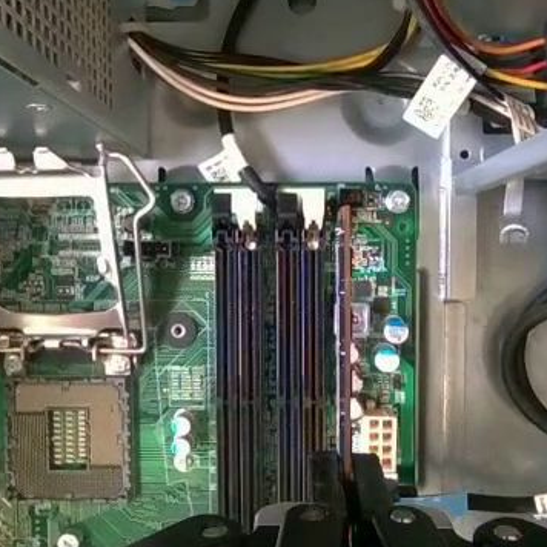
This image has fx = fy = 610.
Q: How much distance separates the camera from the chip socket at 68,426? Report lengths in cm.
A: 20 centimeters.
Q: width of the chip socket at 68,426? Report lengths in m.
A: 0.04 meters.
